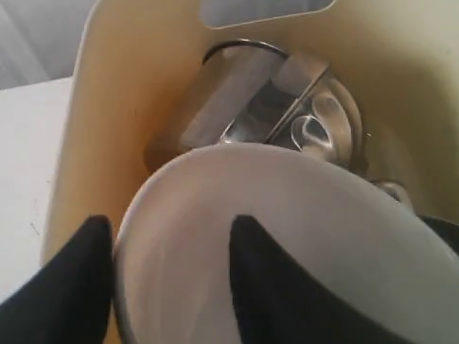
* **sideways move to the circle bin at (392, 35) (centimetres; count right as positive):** +12.6
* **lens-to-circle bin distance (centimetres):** 26.5
